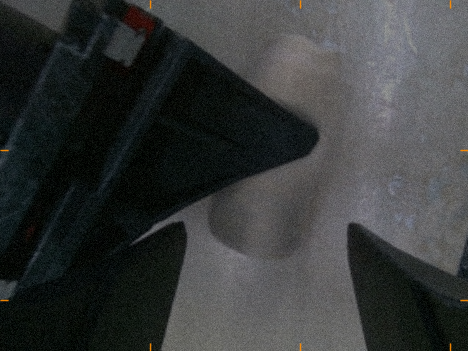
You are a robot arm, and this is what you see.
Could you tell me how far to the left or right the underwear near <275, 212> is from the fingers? 0.4 centimeters right
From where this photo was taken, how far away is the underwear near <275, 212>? approximately 15.4 centimeters
